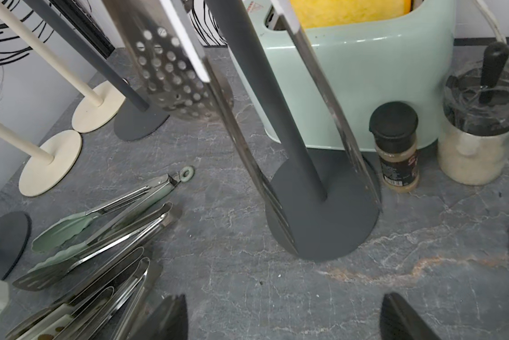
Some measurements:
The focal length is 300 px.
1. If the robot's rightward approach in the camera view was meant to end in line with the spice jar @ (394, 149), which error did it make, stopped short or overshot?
Stopped short
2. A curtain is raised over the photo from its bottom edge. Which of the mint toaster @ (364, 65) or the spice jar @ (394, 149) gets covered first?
The spice jar
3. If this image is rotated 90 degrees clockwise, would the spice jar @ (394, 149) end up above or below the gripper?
Below
